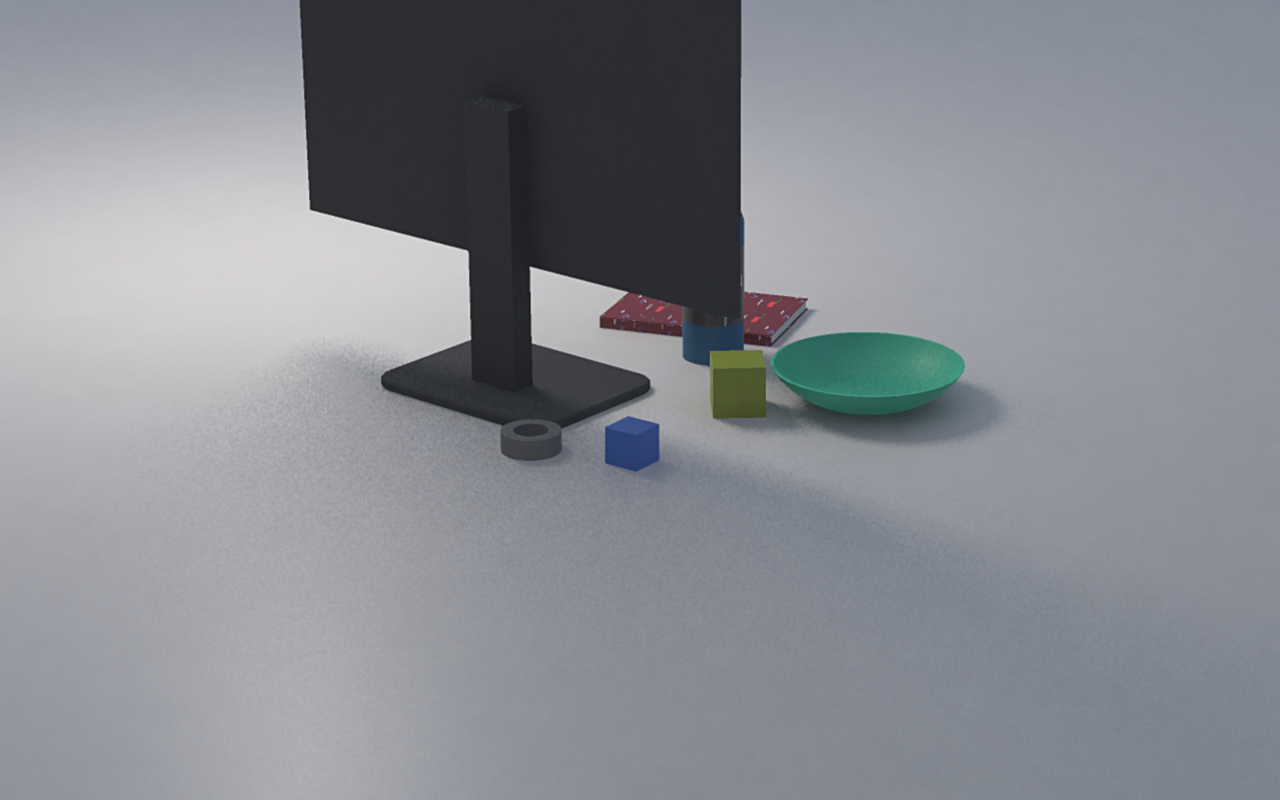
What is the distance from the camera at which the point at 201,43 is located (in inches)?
161.97

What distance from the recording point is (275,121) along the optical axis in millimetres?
3711

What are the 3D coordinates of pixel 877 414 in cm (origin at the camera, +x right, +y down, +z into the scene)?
(21.8, 1.3, 268.7)

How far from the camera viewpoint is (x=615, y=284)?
265.4 centimetres

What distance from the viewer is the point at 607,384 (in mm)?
2757

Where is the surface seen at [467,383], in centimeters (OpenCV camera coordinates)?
(-16.3, -1.6, 276.3)

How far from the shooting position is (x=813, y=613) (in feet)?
7.52

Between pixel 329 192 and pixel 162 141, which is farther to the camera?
pixel 162 141

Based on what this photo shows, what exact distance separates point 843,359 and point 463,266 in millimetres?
521

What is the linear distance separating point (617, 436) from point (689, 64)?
1.087 feet

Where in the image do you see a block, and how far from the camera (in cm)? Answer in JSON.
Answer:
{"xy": [738, 384], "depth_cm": 268.7}

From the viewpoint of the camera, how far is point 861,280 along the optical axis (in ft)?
10.10

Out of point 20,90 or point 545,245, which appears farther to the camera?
point 20,90

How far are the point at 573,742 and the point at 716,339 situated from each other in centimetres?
80.5

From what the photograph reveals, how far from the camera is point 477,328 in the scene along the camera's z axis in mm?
2749

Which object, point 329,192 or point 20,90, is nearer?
point 329,192

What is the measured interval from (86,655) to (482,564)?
13.29 inches

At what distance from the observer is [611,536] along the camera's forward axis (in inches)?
96.03
